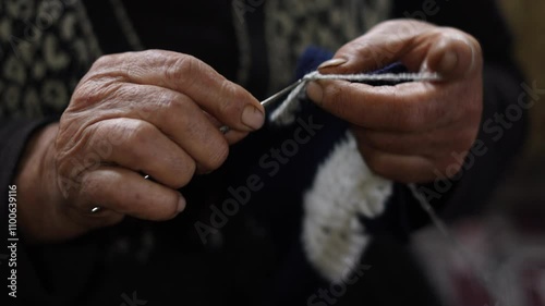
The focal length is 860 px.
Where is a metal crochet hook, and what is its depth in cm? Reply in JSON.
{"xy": [269, 100], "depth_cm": 44.8}
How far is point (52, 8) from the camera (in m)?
0.515
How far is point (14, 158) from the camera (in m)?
0.451
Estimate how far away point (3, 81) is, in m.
0.519
